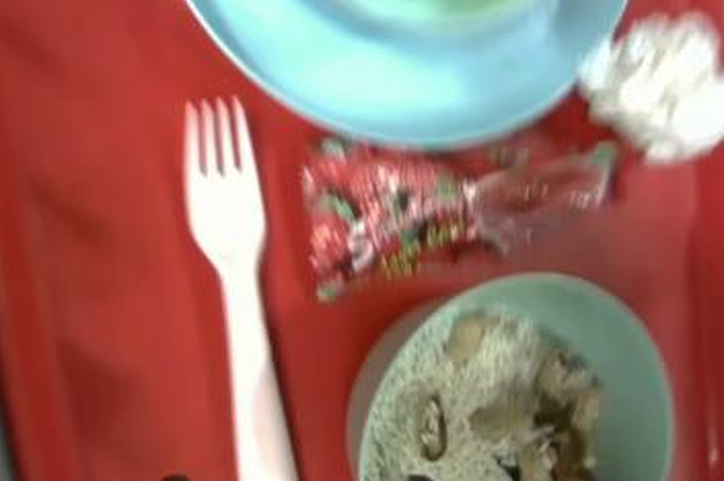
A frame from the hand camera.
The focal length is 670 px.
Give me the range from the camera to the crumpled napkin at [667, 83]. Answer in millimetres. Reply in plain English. From the lens, the crumpled napkin at [667, 83] is about 234 millimetres away.
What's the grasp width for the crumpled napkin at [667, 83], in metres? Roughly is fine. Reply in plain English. To grasp the crumpled napkin at [667, 83], the gripper must open about 0.05 metres.
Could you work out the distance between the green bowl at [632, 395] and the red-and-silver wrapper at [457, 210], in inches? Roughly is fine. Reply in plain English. The distance of the green bowl at [632, 395] from the red-and-silver wrapper at [457, 210] is about 4 inches.
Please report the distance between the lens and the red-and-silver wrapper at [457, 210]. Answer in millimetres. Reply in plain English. In camera coordinates, the red-and-silver wrapper at [457, 210] has a depth of 250 millimetres.
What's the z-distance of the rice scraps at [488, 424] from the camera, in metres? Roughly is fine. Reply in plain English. The z-distance from the camera to the rice scraps at [488, 424] is 0.25 metres.
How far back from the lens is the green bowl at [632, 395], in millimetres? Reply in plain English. The green bowl at [632, 395] appears at a camera distance of 244 millimetres.
